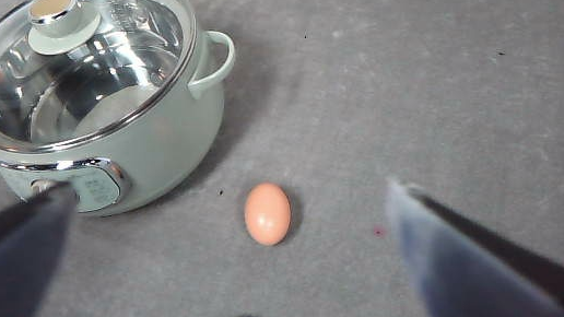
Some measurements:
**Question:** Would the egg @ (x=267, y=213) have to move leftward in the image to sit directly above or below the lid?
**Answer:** Yes

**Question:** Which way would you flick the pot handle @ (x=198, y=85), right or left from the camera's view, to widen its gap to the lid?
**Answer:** Right

